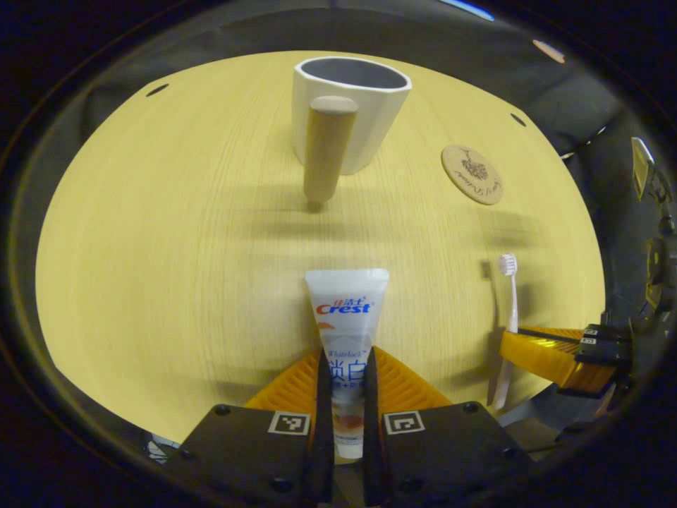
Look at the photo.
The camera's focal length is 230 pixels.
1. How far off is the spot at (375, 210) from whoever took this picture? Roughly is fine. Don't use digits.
Eighteen centimetres
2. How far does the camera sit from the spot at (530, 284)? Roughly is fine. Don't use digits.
Nineteen centimetres
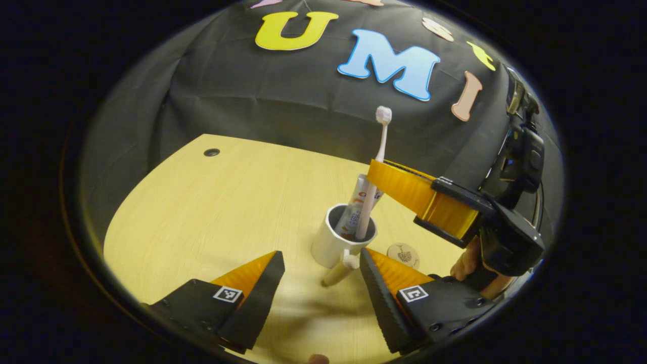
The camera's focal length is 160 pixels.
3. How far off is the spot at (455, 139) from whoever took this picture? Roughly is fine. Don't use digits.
Fifty-four centimetres
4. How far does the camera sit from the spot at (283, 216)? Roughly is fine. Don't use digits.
Thirty-two centimetres
